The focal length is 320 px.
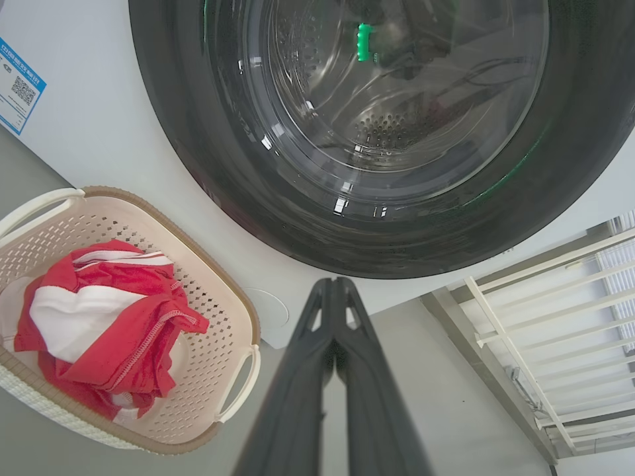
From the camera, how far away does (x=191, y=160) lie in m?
0.41

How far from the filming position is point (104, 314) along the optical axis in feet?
1.19

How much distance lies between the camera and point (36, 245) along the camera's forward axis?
0.35 metres

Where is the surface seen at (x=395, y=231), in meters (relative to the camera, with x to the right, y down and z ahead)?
(0.106, -0.009, 0.427)

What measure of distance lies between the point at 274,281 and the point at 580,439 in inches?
107.09

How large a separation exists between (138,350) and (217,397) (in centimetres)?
12.2

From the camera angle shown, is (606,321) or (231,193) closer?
(231,193)

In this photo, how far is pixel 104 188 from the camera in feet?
1.29

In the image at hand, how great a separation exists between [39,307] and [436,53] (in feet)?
1.68

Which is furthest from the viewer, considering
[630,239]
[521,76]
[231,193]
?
[630,239]

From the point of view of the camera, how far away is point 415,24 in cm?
33.5

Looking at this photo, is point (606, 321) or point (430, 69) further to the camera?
point (606, 321)

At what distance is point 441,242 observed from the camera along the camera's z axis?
1.332 ft

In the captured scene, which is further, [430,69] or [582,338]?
[582,338]

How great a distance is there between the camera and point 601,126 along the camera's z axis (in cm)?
27.9

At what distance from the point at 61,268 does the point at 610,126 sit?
23.46 inches

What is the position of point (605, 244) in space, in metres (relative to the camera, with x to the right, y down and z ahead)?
(1.345, 0.029, 1.358)

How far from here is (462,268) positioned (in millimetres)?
395

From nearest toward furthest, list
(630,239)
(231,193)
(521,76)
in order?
(521,76) → (231,193) → (630,239)

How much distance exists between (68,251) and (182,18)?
0.29 meters

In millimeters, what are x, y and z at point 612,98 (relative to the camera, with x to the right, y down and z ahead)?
(270, -130, 267)

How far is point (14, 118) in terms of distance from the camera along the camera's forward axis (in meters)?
0.43

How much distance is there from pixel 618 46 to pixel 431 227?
0.814 ft
